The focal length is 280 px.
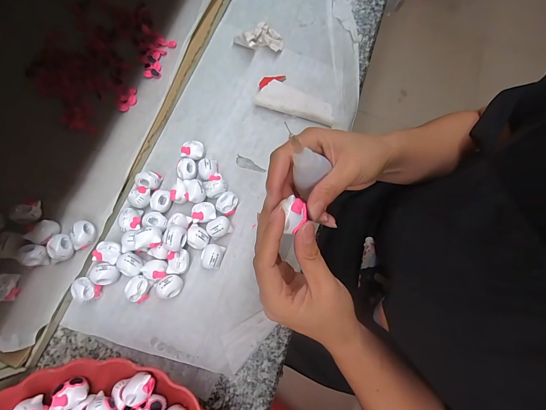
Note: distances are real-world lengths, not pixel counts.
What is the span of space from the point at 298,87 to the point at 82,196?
11.18 inches

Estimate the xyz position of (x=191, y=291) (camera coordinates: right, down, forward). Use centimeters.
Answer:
(-8.5, 9.1, 29.0)

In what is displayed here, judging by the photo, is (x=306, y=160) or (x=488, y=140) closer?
(x=306, y=160)

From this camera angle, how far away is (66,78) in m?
0.337

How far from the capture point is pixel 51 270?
0.275 meters

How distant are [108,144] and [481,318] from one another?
0.379 m

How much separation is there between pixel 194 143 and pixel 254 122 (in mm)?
79

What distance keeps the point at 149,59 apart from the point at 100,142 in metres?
0.119

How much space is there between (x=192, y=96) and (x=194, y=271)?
21.8 centimetres

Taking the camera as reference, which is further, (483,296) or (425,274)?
(425,274)

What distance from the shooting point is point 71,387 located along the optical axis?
0.246m

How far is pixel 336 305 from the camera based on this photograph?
0.197 meters

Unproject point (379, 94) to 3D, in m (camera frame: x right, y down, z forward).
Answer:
(0.528, -0.549, 1.380)

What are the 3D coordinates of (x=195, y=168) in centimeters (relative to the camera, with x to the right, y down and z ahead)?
(-8.7, -4.2, 31.5)

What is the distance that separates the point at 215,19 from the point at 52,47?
0.685ft

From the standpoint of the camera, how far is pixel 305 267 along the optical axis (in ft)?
0.652

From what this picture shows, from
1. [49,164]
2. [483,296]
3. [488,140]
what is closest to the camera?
[483,296]

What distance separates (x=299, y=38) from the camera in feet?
1.280

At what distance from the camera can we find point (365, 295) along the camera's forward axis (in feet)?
1.028

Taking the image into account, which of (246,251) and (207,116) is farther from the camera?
(207,116)

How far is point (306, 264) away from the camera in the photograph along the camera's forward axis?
197 mm

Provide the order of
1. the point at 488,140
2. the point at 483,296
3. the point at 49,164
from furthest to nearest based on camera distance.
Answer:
the point at 49,164, the point at 488,140, the point at 483,296

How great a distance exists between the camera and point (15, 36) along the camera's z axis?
0.342 metres
